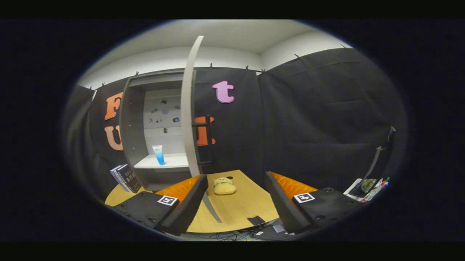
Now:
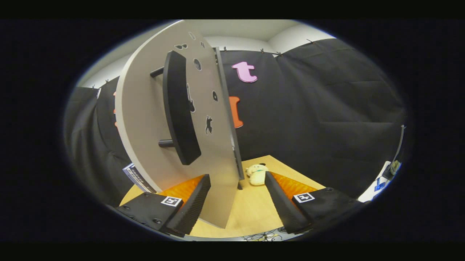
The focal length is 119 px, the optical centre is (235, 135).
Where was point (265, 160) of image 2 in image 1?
[233, 174]
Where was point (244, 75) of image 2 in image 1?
[222, 96]
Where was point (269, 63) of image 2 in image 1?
[250, 82]
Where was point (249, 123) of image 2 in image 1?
[221, 141]
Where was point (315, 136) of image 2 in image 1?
[283, 155]
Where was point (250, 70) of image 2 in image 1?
[228, 90]
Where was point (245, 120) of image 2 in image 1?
[217, 138]
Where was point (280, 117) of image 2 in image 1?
[251, 136]
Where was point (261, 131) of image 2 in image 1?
[232, 149]
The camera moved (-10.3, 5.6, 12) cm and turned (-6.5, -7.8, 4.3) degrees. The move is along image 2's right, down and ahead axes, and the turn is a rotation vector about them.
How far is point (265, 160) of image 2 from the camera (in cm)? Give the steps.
Same point in image 1: (233, 174)
Lens distortion: too large to triangulate
Depth: about 91.4 cm
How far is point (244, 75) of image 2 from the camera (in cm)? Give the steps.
Same point in image 1: (222, 96)
Lens distortion: too large to triangulate
Depth: about 99.8 cm
